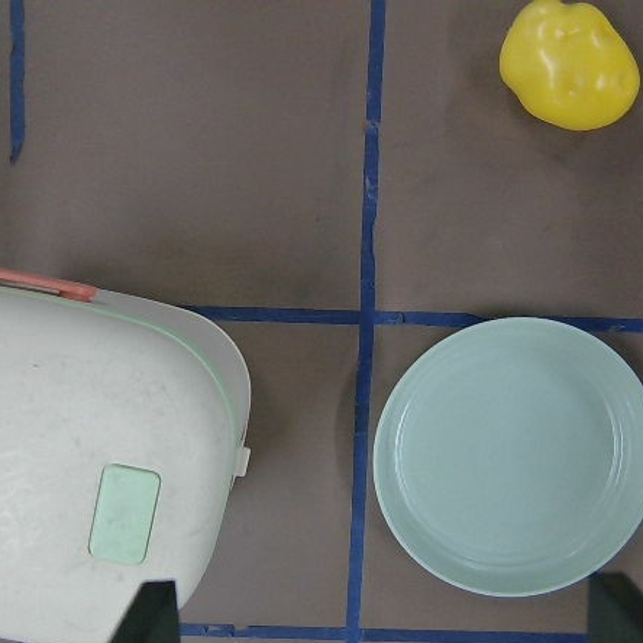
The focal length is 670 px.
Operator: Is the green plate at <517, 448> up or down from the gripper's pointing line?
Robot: down
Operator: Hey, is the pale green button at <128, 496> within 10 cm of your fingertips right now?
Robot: No.
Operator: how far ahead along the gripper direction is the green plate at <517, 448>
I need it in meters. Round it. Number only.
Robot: 0.32
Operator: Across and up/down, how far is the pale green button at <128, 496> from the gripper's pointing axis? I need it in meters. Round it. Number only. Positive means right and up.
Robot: [-0.10, -0.02]
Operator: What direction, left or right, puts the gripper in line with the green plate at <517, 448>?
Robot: right
